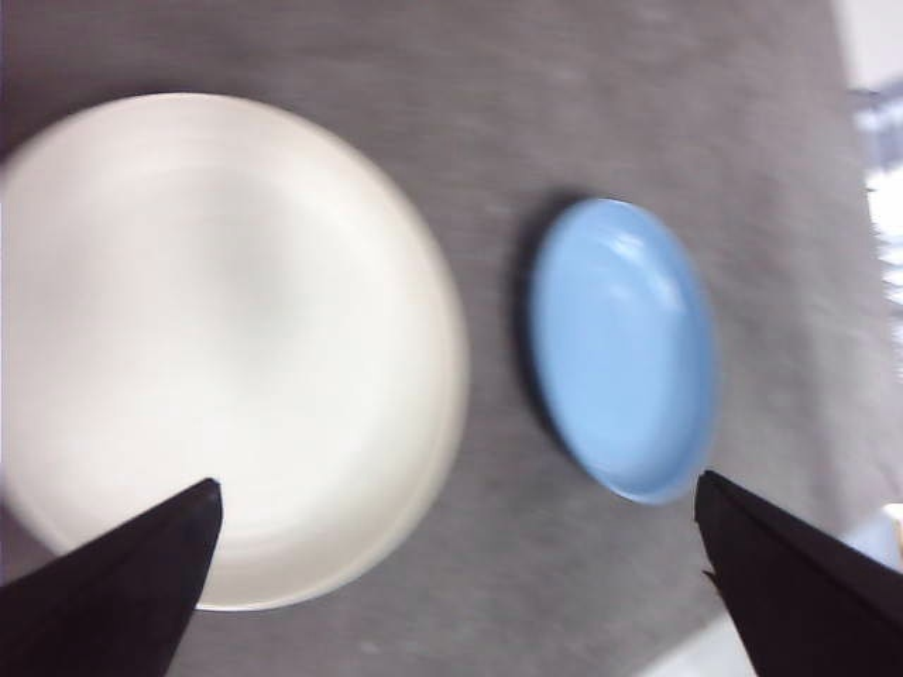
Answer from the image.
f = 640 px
Right or left: which way would the white plate seen at (213, 340) need to move to be horizontally centred in the frame?
=> right
What horizontal direction, left or right, takes the white plate seen at (213, 340) to the blue plate seen at (624, 346) in this picture?
=> right
i need to know: does the blue plate seen at (624, 346) go farther from the camera or closer to the camera when it's moved to the white plate seen at (213, 340)?
=> closer
